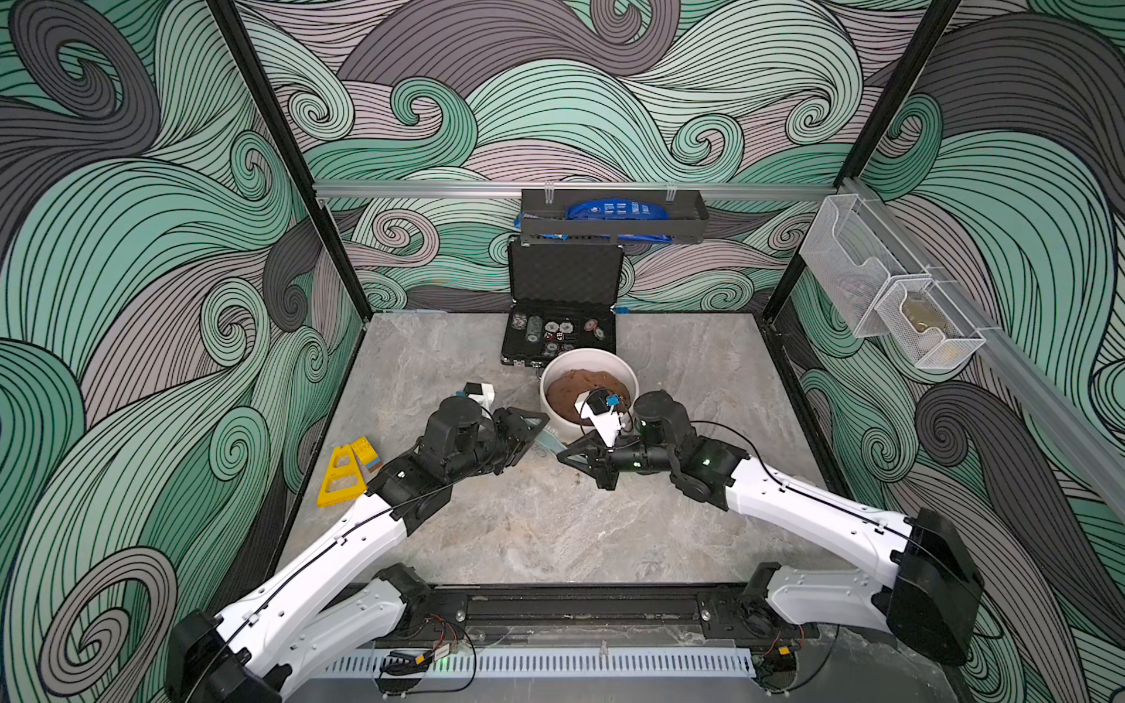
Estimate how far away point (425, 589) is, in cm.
66.5
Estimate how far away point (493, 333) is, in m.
1.189
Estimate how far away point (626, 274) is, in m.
1.186
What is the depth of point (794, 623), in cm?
61.4
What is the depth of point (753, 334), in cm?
119.3
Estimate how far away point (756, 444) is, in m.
0.976
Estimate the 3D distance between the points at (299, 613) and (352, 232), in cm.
89.3
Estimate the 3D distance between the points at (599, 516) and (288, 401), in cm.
70.1
